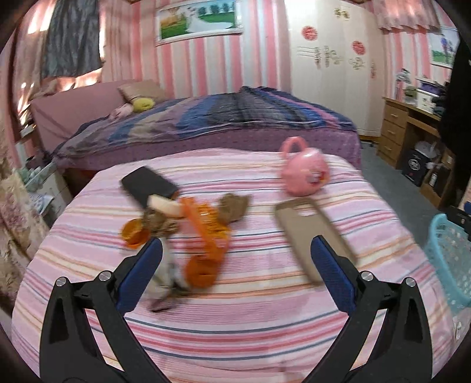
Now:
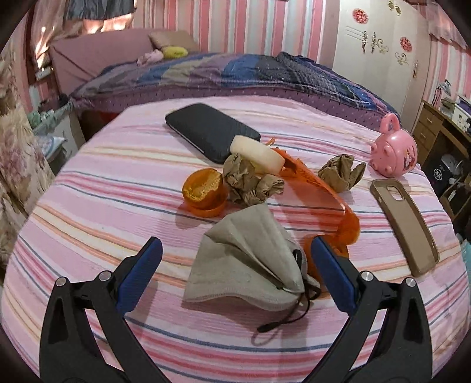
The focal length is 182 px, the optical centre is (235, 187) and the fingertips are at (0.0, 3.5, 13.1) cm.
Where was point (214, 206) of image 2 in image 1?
[141, 241]
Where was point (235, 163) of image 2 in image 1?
[147, 214]
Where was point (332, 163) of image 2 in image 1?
[219, 201]
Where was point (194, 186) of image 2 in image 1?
[128, 230]
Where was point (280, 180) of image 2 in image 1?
[173, 221]
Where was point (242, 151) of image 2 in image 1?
[153, 205]
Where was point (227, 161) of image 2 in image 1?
[145, 212]
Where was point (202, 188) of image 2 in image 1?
[132, 231]
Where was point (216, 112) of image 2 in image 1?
[152, 174]
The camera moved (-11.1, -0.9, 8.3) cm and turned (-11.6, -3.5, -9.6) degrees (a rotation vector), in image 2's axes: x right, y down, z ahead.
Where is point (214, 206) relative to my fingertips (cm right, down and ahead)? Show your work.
Match in image 1: (141, 241)
Lens distortion: too large to triangulate
Depth ≈ 16.0 cm
Right of the camera = (x - centre x) * depth / focal length = (214 - 235) * 16.0 / 182 = -1.8 cm
Down from the camera = (y - centre y) * depth / focal length = (206 - 187) * 16.0 / 182 = 1.7 cm
From the fingertips = (right, down, depth) - fingertips = (-1.8, 1.7, 16.0) - (0.0, 3.5, 13.1) = (-1.8, -1.8, 2.9) cm
Between the fingers? no
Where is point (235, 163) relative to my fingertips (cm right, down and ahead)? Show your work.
Match in image 1: (147, 214)
Lens distortion: too large to triangulate
Depth ≈ 16.4 cm
Right of the camera = (x - centre x) * depth / focal length = (235 - 235) * 16.4 / 182 = 0.0 cm
Down from the camera = (y - centre y) * depth / focal length = (163 - 187) * 16.4 / 182 = -2.2 cm
From the fingertips = (right, down, depth) - fingertips = (0.0, -2.2, 16.4) - (0.0, 3.5, 13.1) = (0.0, -5.7, 3.3) cm
Between the fingers? no
